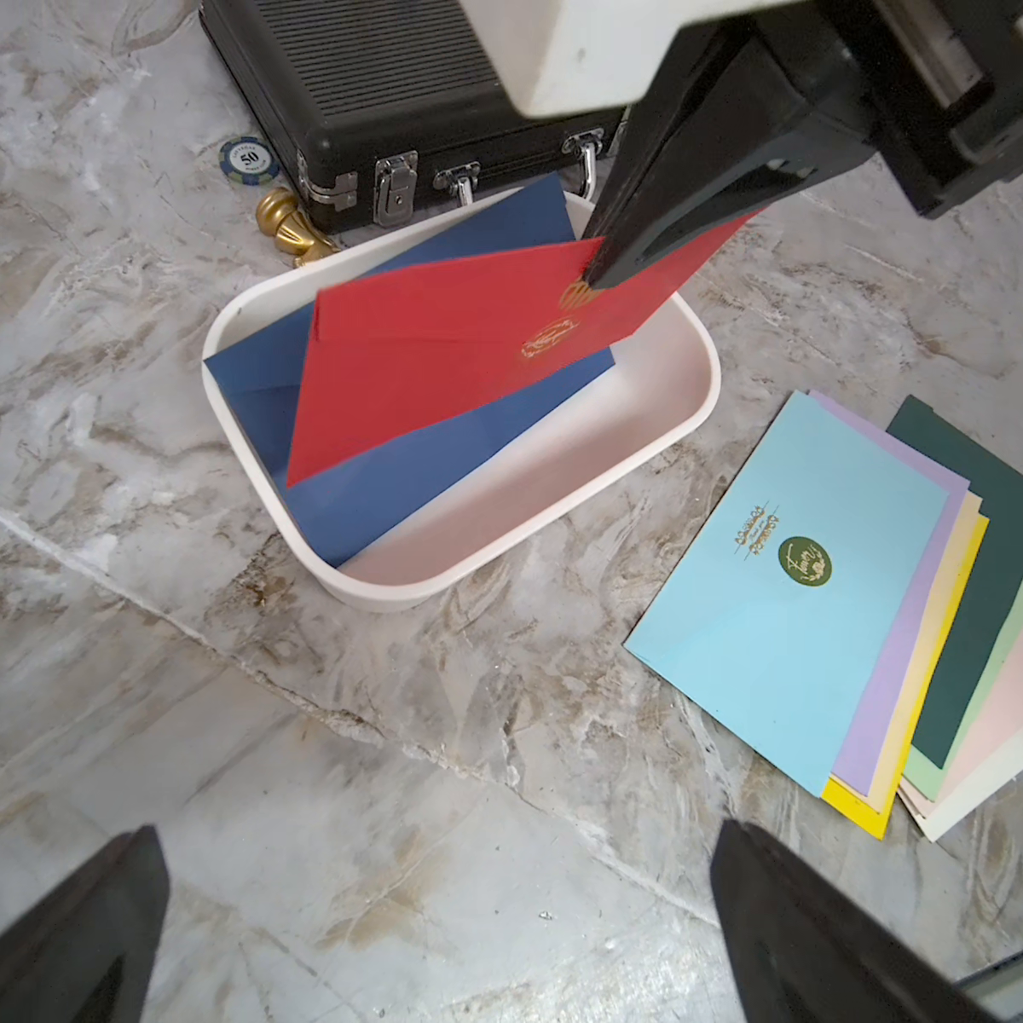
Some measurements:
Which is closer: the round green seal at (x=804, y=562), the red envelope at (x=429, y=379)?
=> the red envelope
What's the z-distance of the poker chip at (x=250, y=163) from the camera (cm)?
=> ~37.3 cm
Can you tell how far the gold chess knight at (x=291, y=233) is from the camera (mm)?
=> ~341 mm
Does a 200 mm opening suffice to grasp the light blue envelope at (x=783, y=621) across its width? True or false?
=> true
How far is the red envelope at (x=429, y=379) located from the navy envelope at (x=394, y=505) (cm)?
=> ~10.2 cm
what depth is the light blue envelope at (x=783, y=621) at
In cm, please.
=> ~32.3 cm
